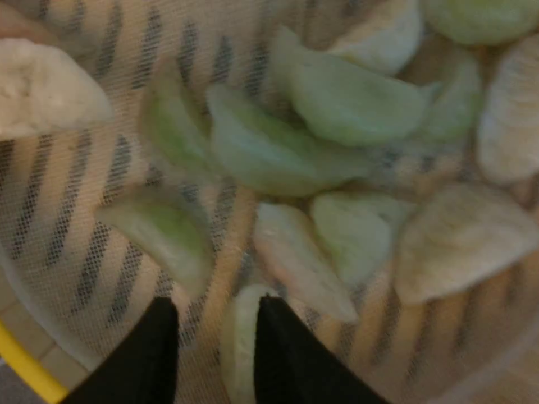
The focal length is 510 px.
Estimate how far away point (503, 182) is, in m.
0.177
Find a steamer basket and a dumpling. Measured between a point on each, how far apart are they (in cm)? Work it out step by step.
Steamer basket: pixel (36, 186), depth ≈ 17.5 cm
Dumpling: pixel (520, 135), depth ≈ 17.1 cm
Gap in the image plane ≈ 16.4 cm
Depth gap = 17.5 - 17.1 = 0.4 cm
Total distance = sqrt(gap in the image plane^2 + depth gap^2) = sqrt(16.4^2 + 0.4^2) = 16.4 cm
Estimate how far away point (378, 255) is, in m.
0.159
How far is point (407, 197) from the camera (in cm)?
17.7
